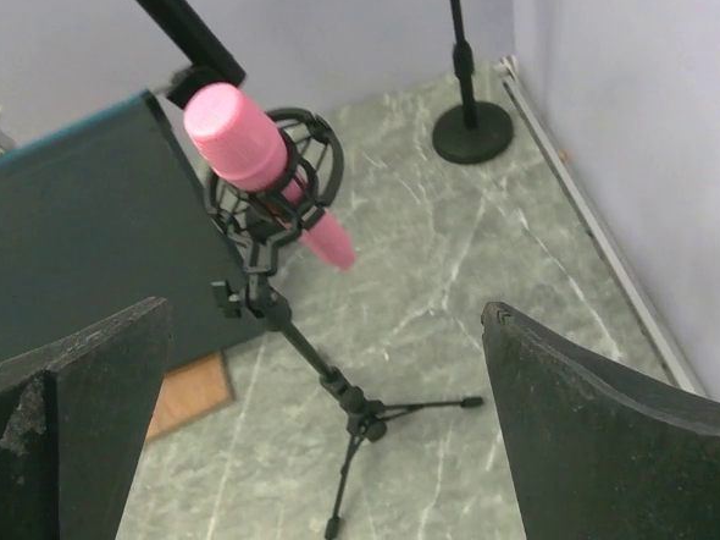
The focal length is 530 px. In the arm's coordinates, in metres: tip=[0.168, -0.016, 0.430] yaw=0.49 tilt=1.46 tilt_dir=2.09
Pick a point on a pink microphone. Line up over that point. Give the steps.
Pink microphone: at (236, 136)
Where the gripper would land: (470, 509)
Offset right in the picture ≈ -0.070 m
Offset up in the picture ≈ 0.138 m
Picture right, in the arm's axes = (cos(yaw), sin(yaw)) = (cos(0.49), sin(0.49)) = (0.882, 0.471)
Picture up, in the arm's axes = (-sin(yaw), cos(yaw)) = (-0.471, 0.882)
Move = offset right × picture right + offset up × picture up = -0.070 × (0.882, 0.471) + 0.138 × (-0.471, 0.882) = (-0.127, 0.089) m
Target = tip + move = (0.168, -0.016) + (-0.127, 0.089) = (0.041, 0.073) m
Length of the move = √((-0.127)² + 0.089²) = 0.155 m
Lined up before moving (within 0.02 m)? 0.155 ≥ 0.02, so no
